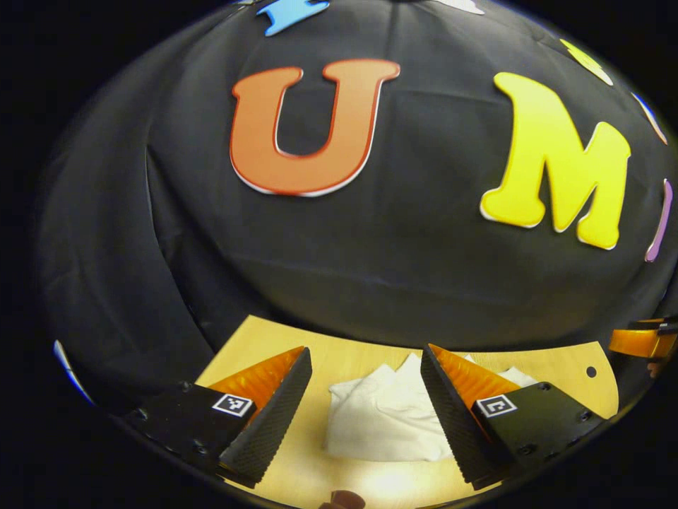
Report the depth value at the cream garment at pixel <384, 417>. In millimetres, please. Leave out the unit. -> 276
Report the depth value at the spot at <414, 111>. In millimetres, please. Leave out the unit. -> 292
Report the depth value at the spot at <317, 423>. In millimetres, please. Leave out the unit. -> 289
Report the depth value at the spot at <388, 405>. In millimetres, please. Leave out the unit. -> 299
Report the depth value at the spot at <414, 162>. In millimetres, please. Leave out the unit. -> 328
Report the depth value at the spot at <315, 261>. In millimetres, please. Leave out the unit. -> 438
